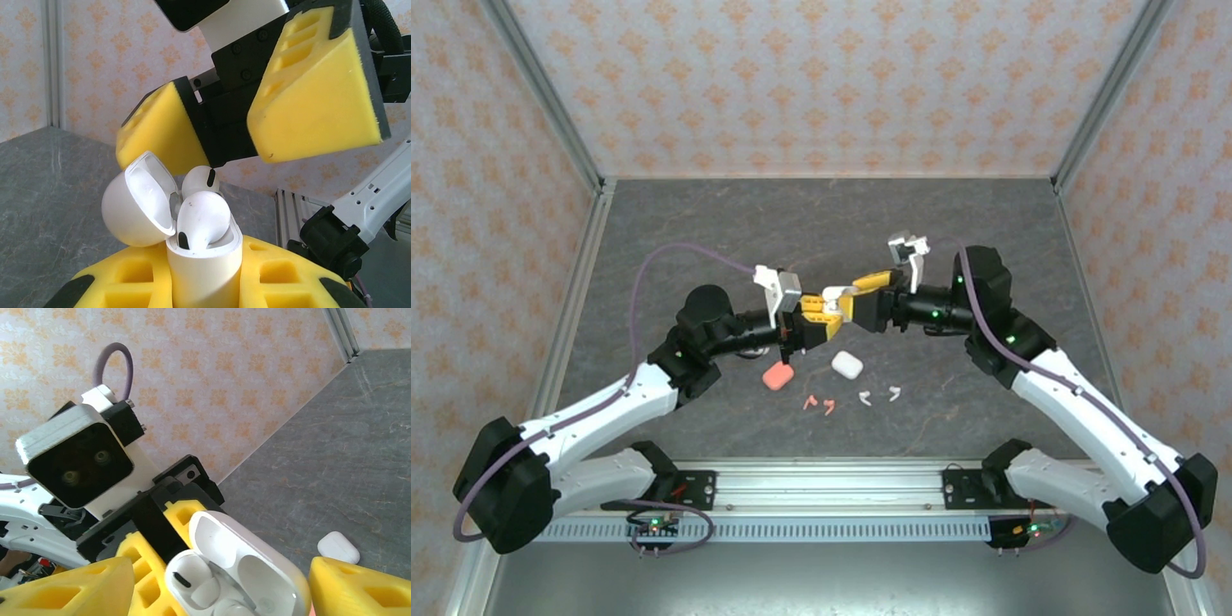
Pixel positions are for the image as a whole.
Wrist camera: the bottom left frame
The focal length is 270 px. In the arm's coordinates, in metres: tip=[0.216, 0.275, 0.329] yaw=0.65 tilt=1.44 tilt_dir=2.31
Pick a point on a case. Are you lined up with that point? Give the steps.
Case: pixel (272, 580)
Spot straight below the gripper: (236, 581)
Gap right in the picture: about 0.013 m
Gap up in the picture: about -0.004 m
Picture right, in the arm's axes = (cos(yaw), sin(yaw)) = (cos(0.65), sin(0.65)) = (0.796, 0.605)
Picture up, in the arm's axes = (-sin(yaw), cos(yaw)) = (-0.605, 0.796)
Move = gap right * picture right + gap up * picture up = 0.013 * (0.796, 0.605) + (-0.004) * (-0.605, 0.796) = (0.013, 0.005) m
New position = tip + move = (0.216, 0.275) + (0.013, 0.005) = (0.229, 0.280) m
Distance to move = sqrt(0.013^2 + 0.005^2) = 0.014 m
Lined up (within 0.02 m)? 0.014 < 0.02, so yes
